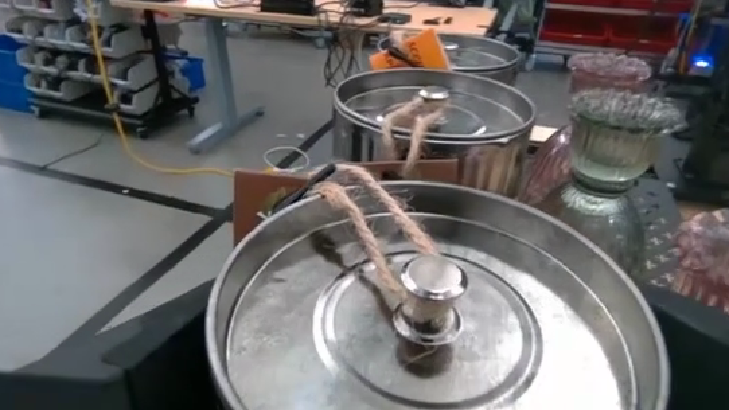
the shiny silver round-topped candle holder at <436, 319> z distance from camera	8 centimetres
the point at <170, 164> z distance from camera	246 centimetres
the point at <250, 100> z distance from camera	327 centimetres
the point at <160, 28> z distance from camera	272 centimetres
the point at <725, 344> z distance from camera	6 centimetres
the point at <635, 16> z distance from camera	356 centimetres
